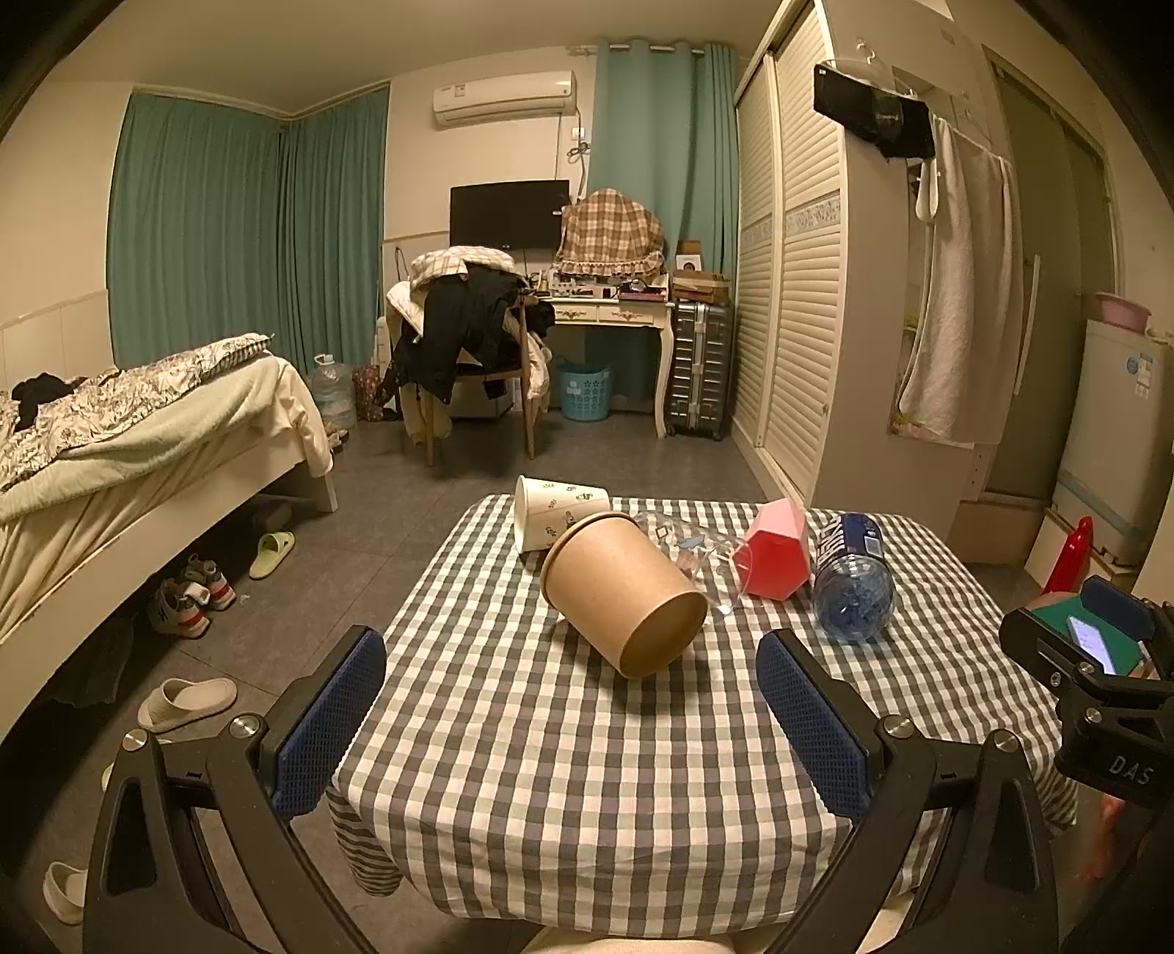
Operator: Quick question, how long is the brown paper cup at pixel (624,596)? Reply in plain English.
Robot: Somewhere around 11.6 cm.
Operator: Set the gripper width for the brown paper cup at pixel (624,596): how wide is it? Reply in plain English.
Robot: The brown paper cup at pixel (624,596): about 7.6 cm.
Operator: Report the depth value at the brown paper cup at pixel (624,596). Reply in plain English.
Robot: Looks like 26.7 cm.
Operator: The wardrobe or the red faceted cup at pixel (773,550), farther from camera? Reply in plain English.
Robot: The wardrobe sits farther back.
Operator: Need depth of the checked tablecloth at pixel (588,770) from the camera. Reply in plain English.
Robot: The camera is 22.3 cm from the checked tablecloth.
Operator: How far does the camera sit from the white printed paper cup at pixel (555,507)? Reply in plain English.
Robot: It's 40.3 cm away.
